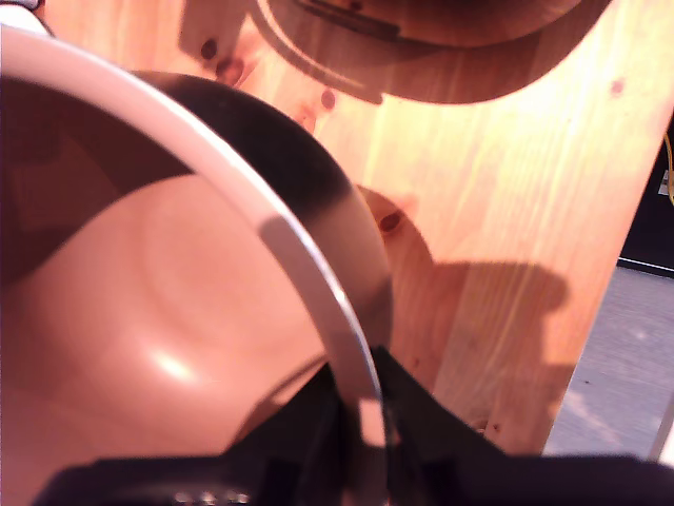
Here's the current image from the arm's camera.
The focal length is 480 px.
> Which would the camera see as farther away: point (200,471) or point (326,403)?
Point (326,403).
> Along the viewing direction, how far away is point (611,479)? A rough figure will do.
0.05 metres.
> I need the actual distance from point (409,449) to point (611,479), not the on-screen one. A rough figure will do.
0.04 metres.
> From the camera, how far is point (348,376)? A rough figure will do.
0.10 metres.
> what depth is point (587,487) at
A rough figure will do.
0.05 metres.
